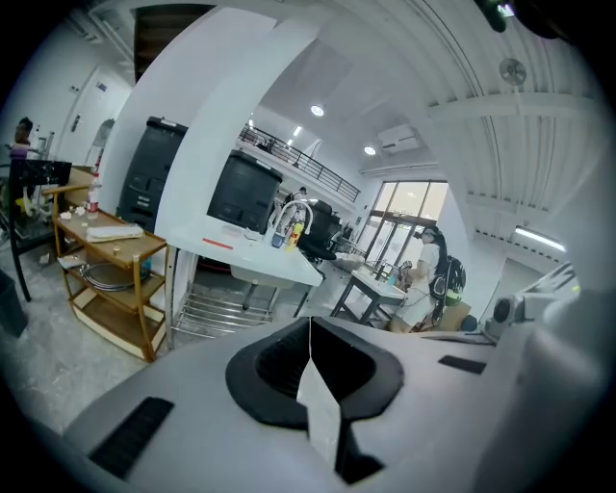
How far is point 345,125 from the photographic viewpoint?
474.9cm

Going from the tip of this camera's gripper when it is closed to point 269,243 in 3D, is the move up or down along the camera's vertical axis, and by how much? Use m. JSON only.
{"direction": "up", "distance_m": 0.074}

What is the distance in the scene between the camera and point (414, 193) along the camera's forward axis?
5.202m

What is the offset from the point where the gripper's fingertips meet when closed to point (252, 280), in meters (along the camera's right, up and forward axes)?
(-0.287, -0.118, 0.574)

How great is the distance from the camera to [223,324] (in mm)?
805

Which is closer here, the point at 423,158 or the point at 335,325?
the point at 335,325

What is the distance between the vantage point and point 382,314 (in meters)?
1.514

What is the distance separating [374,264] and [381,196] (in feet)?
11.719

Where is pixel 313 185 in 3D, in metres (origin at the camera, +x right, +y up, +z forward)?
(0.189, 2.713, 6.190)

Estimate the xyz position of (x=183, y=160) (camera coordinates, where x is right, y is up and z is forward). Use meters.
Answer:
(-0.635, 0.435, 0.534)

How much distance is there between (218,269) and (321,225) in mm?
1602

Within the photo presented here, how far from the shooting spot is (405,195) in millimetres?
5560

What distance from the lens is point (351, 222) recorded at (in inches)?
279.38

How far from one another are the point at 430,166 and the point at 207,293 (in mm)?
6672

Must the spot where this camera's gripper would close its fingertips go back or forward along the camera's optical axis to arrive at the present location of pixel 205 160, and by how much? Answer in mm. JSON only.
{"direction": "forward", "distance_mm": 469}

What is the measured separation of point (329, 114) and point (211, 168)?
19.821 ft

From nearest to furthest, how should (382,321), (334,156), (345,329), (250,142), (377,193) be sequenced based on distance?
(345,329) → (382,321) → (250,142) → (334,156) → (377,193)

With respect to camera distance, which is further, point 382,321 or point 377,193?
point 377,193

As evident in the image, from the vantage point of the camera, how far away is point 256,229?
4.244 feet

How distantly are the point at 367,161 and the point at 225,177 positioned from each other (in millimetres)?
7117

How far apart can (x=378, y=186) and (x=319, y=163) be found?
130.50 inches

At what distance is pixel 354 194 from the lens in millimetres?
6969

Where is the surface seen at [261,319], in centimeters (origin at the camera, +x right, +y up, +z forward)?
(-36.2, -55.5, 100.6)

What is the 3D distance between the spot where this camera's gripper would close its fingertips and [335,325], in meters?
0.022

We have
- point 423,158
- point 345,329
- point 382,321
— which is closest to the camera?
point 345,329

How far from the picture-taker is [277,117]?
456.6 cm

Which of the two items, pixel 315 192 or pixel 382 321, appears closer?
pixel 382 321
